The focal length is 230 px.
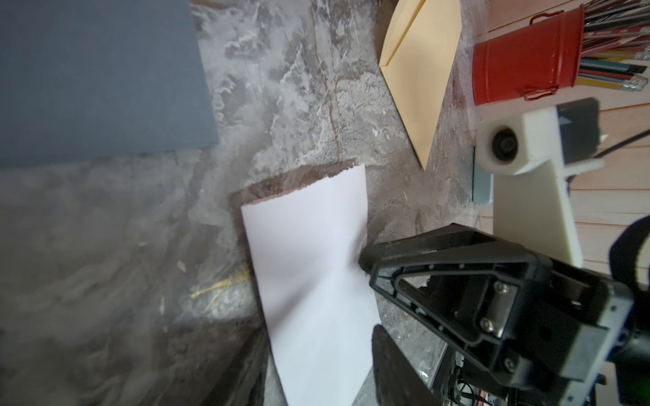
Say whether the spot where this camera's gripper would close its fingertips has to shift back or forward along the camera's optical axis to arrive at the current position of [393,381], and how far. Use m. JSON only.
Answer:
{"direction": "back", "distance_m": 0.025}

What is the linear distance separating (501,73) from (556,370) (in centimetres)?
38.1

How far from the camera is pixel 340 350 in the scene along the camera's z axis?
5.45 inches

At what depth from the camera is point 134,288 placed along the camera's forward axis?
0.064 m

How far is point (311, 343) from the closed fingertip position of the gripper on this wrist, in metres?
0.029

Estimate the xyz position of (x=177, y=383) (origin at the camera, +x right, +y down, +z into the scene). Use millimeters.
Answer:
(-46, 53, 74)

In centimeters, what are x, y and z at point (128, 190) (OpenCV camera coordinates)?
(-5.2, -0.4, 6.2)

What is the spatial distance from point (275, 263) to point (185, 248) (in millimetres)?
36

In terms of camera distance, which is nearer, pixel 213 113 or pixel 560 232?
pixel 213 113

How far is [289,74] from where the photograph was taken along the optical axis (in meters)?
0.099

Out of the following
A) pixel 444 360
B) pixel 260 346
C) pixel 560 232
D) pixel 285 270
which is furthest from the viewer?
pixel 444 360

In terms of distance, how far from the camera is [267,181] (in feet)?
0.310

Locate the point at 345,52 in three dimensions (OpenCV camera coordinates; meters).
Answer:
(0.014, -0.080, 0.126)

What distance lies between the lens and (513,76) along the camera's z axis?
33.2 centimetres

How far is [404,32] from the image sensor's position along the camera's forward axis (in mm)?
176

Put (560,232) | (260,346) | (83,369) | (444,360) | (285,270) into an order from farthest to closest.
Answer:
(444,360) → (560,232) → (285,270) → (260,346) → (83,369)

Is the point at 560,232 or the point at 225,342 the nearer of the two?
the point at 225,342

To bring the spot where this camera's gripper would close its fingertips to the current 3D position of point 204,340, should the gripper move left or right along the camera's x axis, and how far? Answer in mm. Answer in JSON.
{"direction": "left", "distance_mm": 40}

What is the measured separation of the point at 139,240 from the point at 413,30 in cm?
22.4

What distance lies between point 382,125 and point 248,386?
0.155 metres

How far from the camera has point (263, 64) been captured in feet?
0.295

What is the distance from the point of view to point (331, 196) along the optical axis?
0.404 ft

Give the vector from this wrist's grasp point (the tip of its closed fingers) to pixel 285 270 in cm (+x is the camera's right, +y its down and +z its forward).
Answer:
(-1.5, -2.4, 0.8)

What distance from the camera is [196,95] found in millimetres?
72

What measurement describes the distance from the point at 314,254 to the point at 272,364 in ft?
0.161

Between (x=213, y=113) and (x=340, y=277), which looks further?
(x=340, y=277)

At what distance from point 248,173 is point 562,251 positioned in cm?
16.9
